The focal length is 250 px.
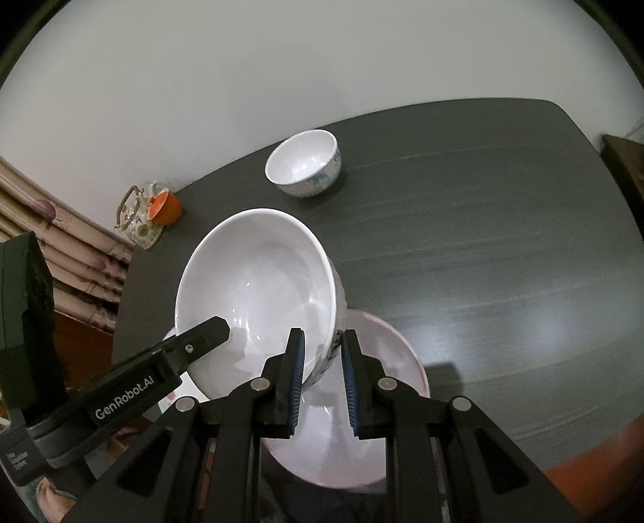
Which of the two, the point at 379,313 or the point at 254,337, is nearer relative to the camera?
the point at 254,337

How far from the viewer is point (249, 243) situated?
153 millimetres

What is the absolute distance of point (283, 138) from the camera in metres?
0.449

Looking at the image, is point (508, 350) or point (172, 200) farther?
point (172, 200)

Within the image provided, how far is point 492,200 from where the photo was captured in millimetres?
242

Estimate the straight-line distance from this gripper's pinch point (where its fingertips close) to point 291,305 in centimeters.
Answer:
4.0

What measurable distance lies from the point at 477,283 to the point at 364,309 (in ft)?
0.412

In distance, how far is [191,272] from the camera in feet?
0.491

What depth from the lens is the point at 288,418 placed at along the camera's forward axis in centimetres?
6.5

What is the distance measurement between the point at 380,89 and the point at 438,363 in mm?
417

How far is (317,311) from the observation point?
0.154m

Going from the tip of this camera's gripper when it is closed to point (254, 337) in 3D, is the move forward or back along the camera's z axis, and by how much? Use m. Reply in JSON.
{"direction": "forward", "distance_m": 0.033}

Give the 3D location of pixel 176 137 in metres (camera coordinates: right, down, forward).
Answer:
(-0.315, -0.294, 0.418)

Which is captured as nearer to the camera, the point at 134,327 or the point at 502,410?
the point at 502,410

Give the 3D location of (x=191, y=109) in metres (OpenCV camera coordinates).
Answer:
(-0.252, -0.316, 0.359)

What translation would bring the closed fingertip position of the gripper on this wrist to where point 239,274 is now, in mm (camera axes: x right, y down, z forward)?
(-56, -34, 34)

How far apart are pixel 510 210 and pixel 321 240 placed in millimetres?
246

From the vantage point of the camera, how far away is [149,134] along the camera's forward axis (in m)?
0.395

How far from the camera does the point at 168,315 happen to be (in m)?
0.403

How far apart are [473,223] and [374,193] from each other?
0.134 meters

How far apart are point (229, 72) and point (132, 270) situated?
1.846 ft

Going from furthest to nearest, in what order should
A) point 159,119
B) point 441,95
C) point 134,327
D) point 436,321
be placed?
point 134,327, point 159,119, point 441,95, point 436,321

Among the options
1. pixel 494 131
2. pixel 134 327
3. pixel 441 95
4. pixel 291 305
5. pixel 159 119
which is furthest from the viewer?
pixel 134 327

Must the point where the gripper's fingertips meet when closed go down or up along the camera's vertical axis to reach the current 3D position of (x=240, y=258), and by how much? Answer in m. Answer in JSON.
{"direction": "up", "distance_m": 0.045}

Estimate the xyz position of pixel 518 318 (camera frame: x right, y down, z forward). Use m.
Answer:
(0.199, 0.047, 0.188)

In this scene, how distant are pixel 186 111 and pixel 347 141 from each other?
324 mm

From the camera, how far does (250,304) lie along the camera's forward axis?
0.543 ft
